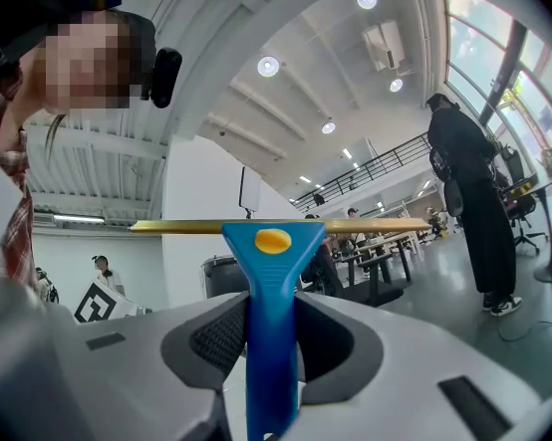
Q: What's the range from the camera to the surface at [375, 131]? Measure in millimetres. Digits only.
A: 4755
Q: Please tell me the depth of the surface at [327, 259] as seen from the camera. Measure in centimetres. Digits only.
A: 109.1
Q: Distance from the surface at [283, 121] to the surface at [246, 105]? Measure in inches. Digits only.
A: 61.9
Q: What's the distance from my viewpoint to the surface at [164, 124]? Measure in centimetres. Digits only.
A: 139.1
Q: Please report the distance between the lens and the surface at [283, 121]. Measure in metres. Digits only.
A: 5.385
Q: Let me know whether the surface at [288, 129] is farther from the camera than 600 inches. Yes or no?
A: no
